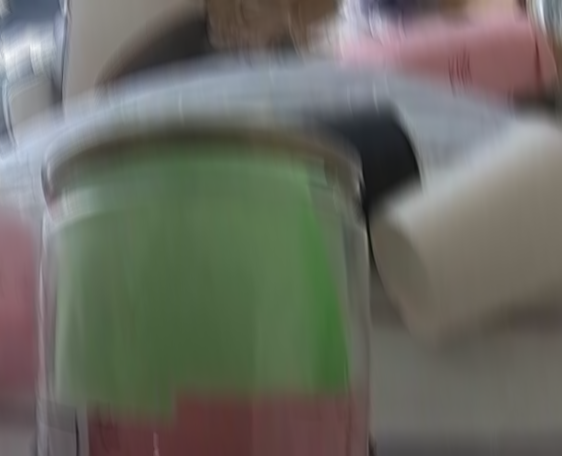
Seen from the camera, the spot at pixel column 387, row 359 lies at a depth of 7 inches.
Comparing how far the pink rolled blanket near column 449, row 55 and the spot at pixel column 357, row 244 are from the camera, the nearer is the spot at pixel column 357, row 244.
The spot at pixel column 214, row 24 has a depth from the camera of 70 inches.
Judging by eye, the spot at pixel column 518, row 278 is 6 inches from the camera.
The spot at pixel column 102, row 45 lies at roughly 59 inches from the camera.
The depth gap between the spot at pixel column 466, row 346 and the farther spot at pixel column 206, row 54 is 69 inches.
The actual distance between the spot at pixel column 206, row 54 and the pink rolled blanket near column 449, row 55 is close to 51 inches.
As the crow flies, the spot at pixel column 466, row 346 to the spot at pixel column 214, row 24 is 72 inches.
